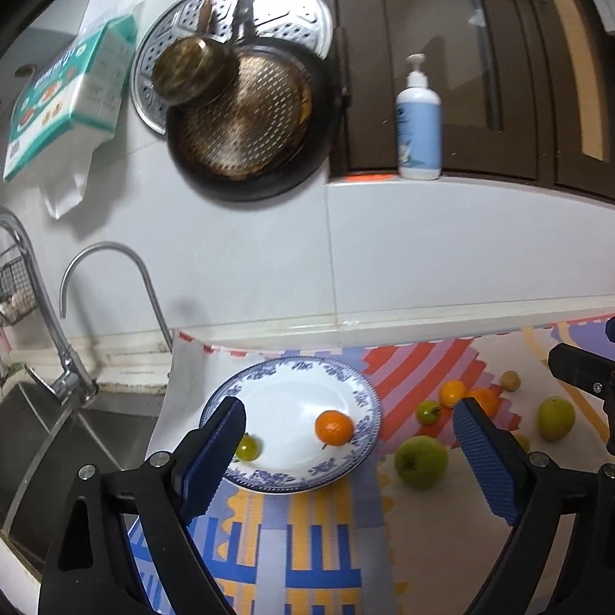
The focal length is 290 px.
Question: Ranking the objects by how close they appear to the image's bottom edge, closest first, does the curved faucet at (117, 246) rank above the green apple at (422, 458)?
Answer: no

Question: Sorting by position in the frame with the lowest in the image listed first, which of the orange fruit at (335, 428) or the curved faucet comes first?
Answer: the orange fruit

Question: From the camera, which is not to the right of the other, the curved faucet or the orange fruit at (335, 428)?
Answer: the curved faucet

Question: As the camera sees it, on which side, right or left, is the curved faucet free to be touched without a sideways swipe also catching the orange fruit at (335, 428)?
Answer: left

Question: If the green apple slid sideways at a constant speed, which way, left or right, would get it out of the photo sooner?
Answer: right

